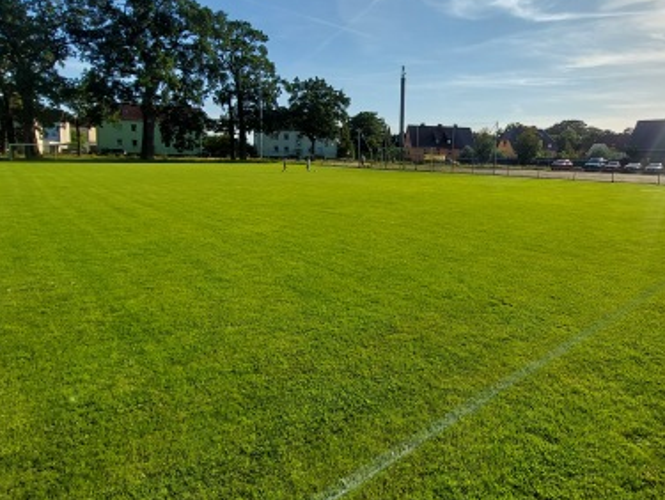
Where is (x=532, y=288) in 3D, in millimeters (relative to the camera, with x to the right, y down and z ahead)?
(2764, 523, 6135)

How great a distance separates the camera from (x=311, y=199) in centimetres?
1748

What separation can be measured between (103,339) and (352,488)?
3.28 m

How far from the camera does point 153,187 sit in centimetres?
2217

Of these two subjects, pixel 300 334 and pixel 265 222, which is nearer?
pixel 300 334

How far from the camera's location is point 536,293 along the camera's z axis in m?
5.91

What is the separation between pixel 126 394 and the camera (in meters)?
3.97

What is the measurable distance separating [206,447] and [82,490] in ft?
2.12

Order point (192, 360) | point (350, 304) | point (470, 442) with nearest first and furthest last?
point (470, 442), point (192, 360), point (350, 304)

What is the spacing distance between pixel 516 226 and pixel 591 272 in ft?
14.8

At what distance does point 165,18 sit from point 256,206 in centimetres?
5175

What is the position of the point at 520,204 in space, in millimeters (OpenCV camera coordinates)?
(6813, -1629, 15920)

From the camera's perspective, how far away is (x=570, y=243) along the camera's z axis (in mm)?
8898

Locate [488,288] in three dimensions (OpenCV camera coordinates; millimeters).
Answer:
(2144, 514, 6180)

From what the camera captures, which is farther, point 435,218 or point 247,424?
point 435,218

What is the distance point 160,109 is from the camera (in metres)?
59.9

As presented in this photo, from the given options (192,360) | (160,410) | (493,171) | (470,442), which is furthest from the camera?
(493,171)

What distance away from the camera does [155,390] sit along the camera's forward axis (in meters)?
3.99

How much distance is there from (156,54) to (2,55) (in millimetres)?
15731

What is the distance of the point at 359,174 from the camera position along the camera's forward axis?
1491 inches

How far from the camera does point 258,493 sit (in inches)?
109

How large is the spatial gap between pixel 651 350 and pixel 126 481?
14.3ft

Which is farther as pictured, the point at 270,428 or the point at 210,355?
the point at 210,355
